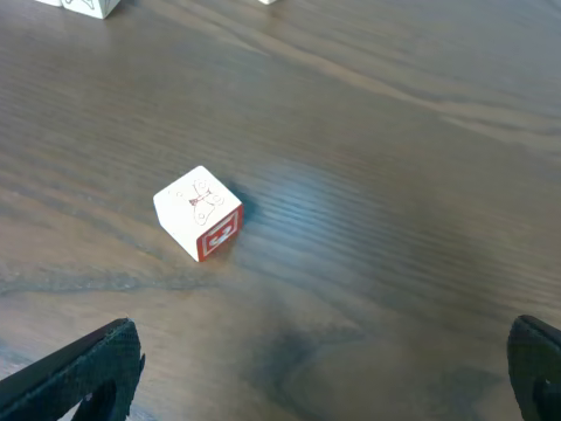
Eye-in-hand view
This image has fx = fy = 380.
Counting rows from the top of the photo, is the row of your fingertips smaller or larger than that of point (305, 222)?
larger

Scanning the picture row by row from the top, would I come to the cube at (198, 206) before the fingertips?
yes

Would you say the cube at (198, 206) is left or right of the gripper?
left

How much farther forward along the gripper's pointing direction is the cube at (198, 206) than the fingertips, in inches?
3.6 inches

